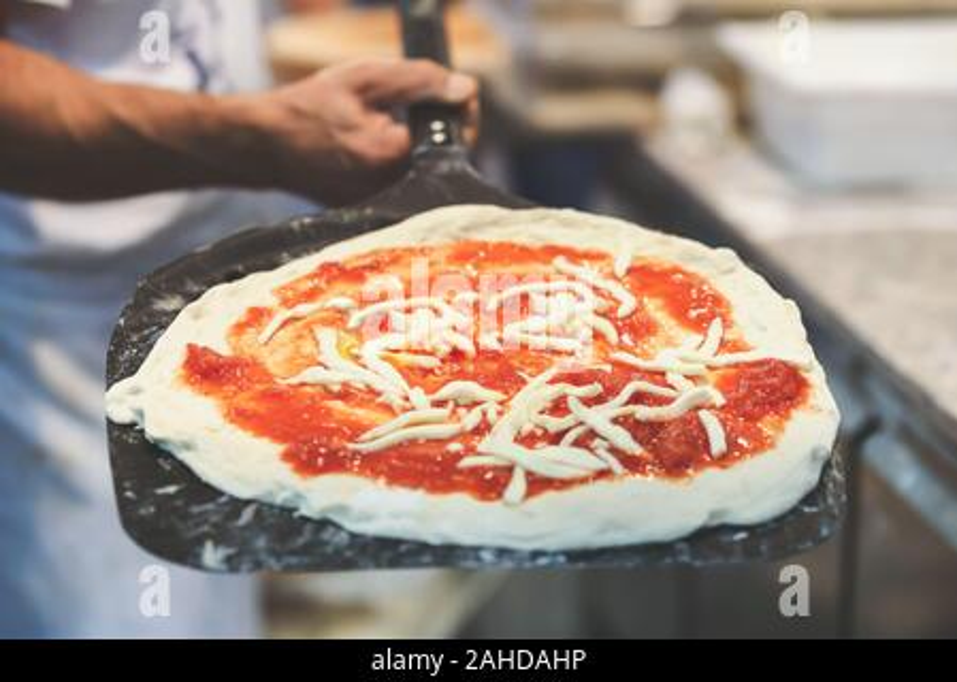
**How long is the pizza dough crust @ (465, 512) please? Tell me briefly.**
close to 30.4 centimeters

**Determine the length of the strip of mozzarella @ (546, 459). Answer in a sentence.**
It comes to about 5.2 centimeters.

